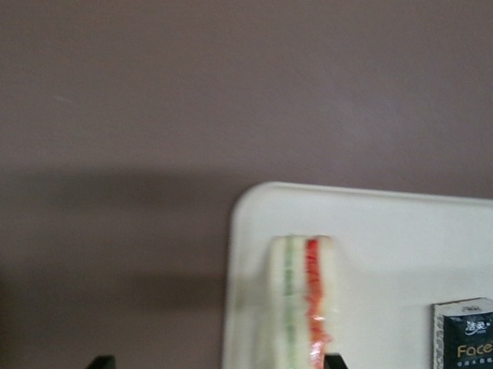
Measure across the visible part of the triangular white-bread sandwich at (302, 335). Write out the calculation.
True span: about 6.1 cm
Endpoints: (259, 334), (331, 337)
Span in pixels = sqrt((331 - 259)^2 + (337 - 334)^2) = 72 px
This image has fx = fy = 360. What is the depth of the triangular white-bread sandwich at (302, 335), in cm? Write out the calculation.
Depth = focal length * true span / span in pixels = 360 * 6.1 / 72 = 30.5 cm
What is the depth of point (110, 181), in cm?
29.2
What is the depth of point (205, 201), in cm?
30.0
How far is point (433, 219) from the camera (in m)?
0.315
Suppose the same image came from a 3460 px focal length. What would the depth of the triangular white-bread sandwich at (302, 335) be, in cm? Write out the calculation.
Depth = focal length * true span / span in pixels = 3460 * 6.1 / 72 = 293.1 cm
